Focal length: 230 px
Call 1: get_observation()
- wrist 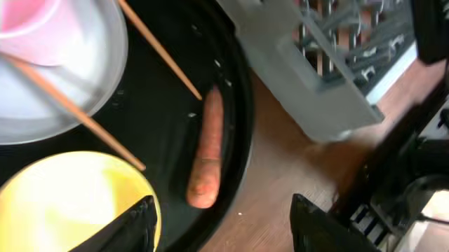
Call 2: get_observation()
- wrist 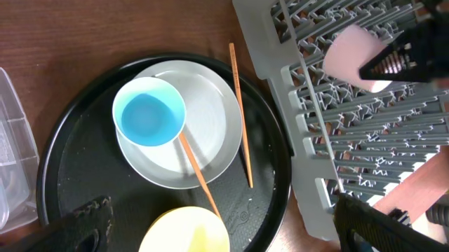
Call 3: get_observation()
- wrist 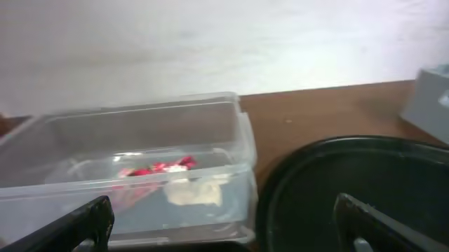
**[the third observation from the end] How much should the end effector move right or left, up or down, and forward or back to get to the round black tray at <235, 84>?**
right by 1.2 cm, then up by 0.2 cm, then forward by 18.1 cm

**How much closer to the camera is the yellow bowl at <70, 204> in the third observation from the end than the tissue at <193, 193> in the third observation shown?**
5.4 cm

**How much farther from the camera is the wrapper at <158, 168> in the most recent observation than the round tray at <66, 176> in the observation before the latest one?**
6.2 cm

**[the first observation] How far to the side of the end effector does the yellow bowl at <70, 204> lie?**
left by 14.2 cm

